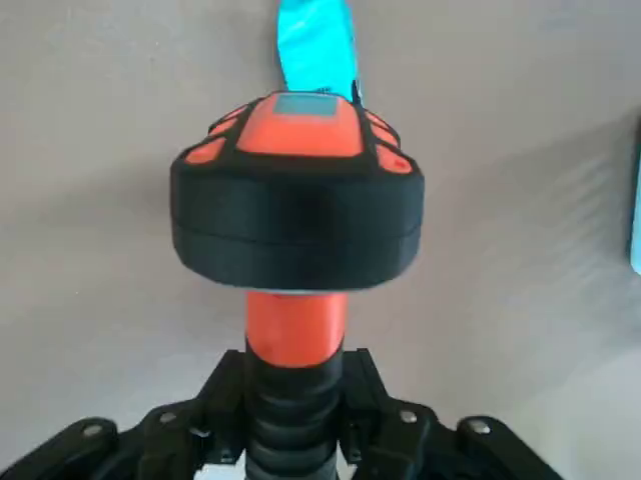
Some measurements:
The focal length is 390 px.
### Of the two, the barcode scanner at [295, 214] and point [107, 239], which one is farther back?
Point [107, 239] sits farther back.

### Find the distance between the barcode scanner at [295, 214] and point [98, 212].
~19 centimetres

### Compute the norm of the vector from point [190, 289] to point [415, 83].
I'd say 20 centimetres.

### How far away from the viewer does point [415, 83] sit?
Depth: 25 centimetres.

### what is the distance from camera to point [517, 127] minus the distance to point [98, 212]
7 centimetres, approximately.

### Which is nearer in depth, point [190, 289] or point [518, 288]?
The closer one is point [190, 289].

